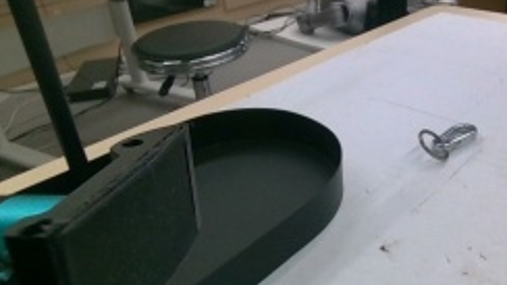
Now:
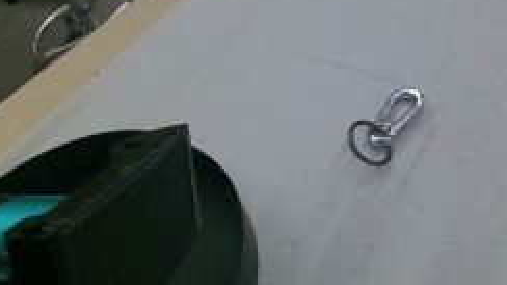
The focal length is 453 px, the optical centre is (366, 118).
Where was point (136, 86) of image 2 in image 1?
[273, 104]
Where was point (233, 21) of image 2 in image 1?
[345, 81]
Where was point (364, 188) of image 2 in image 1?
[425, 171]
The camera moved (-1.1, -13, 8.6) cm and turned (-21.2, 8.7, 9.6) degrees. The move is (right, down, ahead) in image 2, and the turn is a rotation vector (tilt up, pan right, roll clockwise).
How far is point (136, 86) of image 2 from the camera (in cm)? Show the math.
In image 1: (273, 104)
Lens distortion: small
With the camera's turn undone = (273, 104) rotated by (21.2, -8.7, -9.6) degrees = (171, -54)
Disparity in y = -54 - 86 = -140 px
Pixels from centre = -54 - 118 = -172 px
Depth = (focal length × move down - pixels from centre × move ahead) / disparity = (453 × (-13) - (-172) × 8.6) / (-140) = (-5889 - (-1479.2)) / (-140) = -4409.8 / (-140) = 31.5 cm
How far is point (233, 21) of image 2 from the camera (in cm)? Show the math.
In image 1: (345, 81)
Lens distortion: small
With the camera's turn undone = (345, 81) rotated by (21.2, -8.7, -9.6) degrees = (246, -93)
Disparity in y = -93 - 21 = -114 px
Pixels from centre = -93 - 118 = -211 px
Depth = (focal length × move down - pixels from centre × move ahead) / disparity = (453 × (-13) - (-211) × 8.6) / (-114) = (-5889 - (-1814.6)) / (-114) = -4074.4 / (-114) = 35.7 cm
